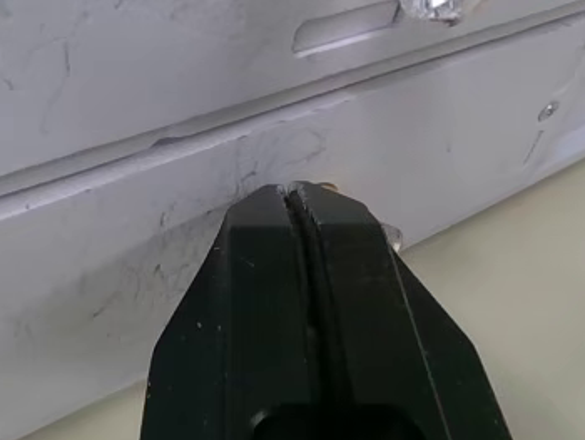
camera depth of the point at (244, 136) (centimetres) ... 9
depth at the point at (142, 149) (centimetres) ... 8
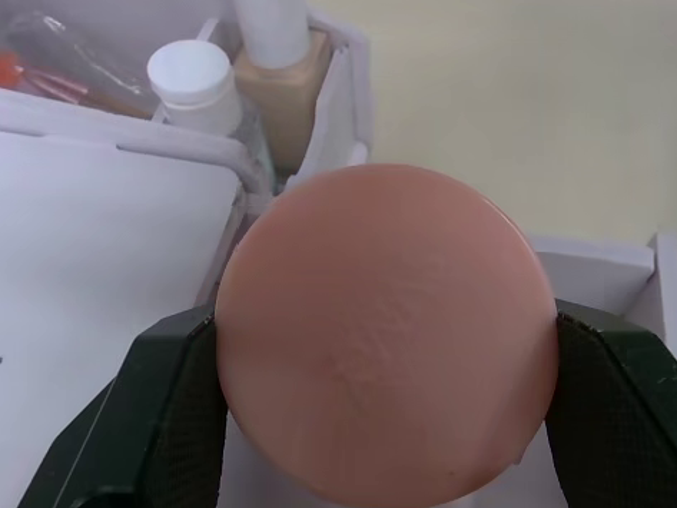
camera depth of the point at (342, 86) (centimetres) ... 23
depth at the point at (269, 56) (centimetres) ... 20
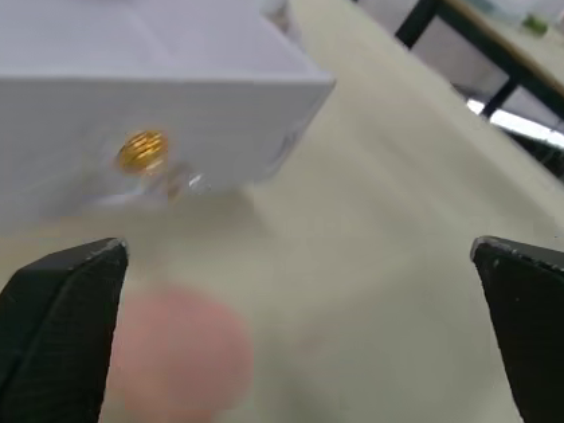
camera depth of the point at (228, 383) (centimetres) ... 21
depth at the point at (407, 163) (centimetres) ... 47
